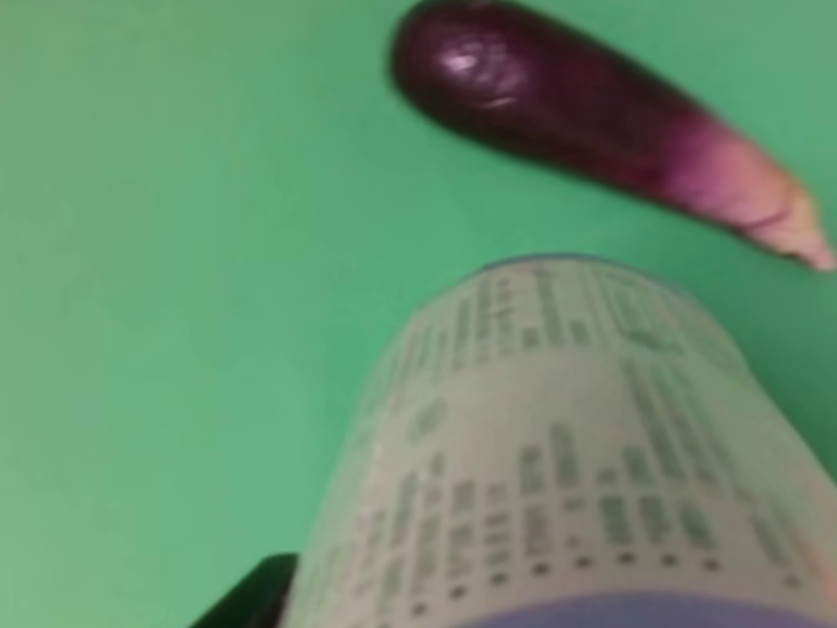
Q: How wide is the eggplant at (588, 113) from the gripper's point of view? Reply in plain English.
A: Around 39 millimeters, I'd say.
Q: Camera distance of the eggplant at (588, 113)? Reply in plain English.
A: 319 millimeters.
